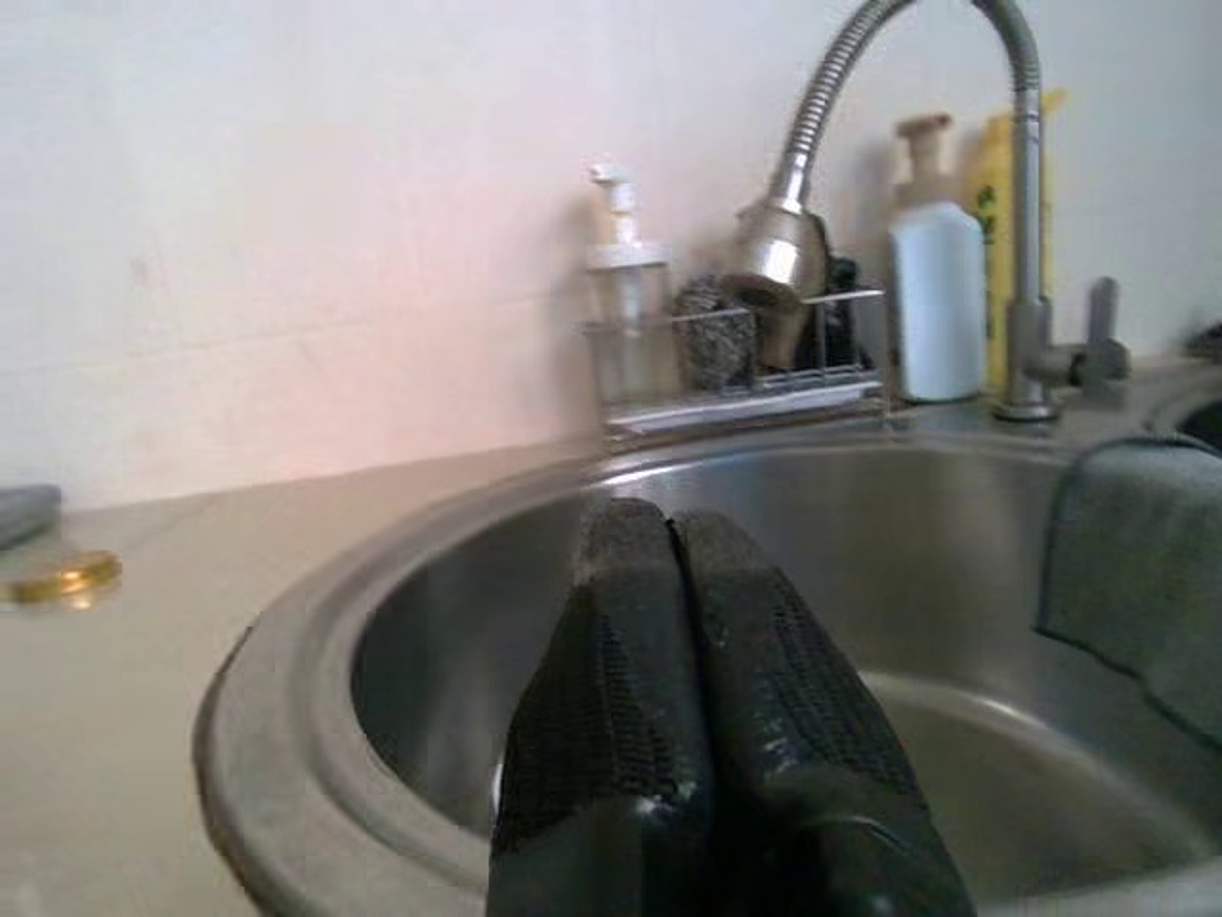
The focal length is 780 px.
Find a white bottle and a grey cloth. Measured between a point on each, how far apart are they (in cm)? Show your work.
White bottle: at (936, 237), depth ≈ 49.5 cm
Grey cloth: at (1131, 597), depth ≈ 34.1 cm
Offset across the image ≈ 20.5 cm
Depth offset = 49.5 - 34.1 = 15.4 cm
Straight-line distance = √(offset across the image² + depth offset²) = √(20.5² + 15.4²) = 25.6 cm
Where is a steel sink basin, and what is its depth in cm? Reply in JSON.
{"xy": [354, 721], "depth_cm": 24.0}
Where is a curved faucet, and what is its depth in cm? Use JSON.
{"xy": [778, 268], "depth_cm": 31.7}
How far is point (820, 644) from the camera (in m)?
0.07
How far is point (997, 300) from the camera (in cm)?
51.7
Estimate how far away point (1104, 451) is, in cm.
38.4
